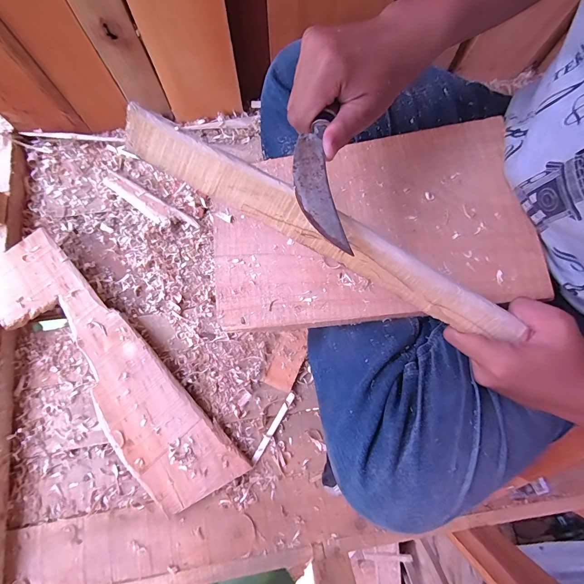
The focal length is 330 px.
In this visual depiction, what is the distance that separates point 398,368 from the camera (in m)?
0.301

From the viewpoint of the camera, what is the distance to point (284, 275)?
1.164 ft

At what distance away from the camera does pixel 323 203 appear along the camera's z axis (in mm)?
212

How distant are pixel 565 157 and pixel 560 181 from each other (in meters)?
0.018

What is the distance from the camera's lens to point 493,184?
1.102ft

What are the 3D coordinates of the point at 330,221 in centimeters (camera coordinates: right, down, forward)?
(2.4, -4.3, 20.5)

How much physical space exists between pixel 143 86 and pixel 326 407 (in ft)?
1.740

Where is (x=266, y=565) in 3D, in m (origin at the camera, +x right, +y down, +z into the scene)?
(-0.034, 0.365, 0.445)

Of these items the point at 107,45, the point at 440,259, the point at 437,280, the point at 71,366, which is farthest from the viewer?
the point at 71,366

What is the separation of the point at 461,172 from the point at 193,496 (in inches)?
20.31

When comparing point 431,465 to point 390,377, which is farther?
point 390,377

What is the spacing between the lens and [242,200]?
0.219 m

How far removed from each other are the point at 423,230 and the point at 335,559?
43.3 centimetres

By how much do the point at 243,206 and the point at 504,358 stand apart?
23.3 centimetres

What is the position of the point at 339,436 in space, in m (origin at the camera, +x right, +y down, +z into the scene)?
(0.043, 0.131, 0.302)

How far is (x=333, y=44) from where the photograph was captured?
0.746 feet

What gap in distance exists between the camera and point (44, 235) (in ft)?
1.637

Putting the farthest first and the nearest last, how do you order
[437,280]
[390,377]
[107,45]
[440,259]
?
[107,45]
[440,259]
[390,377]
[437,280]

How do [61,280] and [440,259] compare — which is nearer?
[440,259]

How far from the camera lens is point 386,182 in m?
0.359

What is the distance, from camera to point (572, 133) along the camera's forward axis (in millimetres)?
255

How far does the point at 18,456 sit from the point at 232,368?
0.317 metres

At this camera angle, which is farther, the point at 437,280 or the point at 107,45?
the point at 107,45
